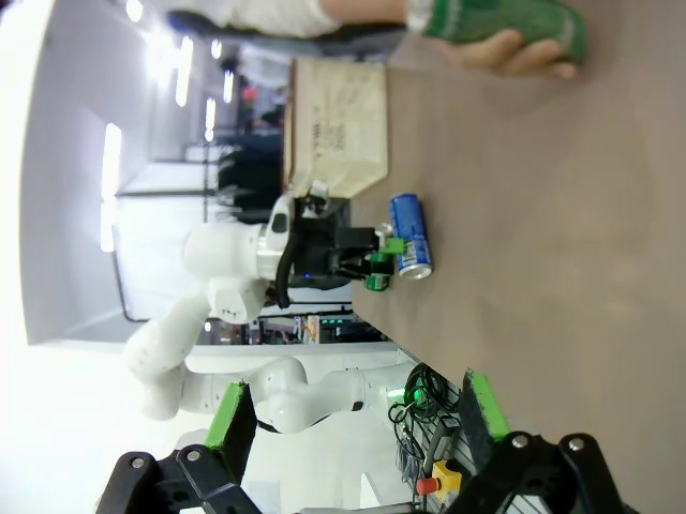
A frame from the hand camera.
The distance from the camera to point (64,177) is 196.7 cm.
Out of point (475,79) and point (283,390), closest to the camera is point (475,79).
From the lens, point (432,170) is about 58.3 cm away.
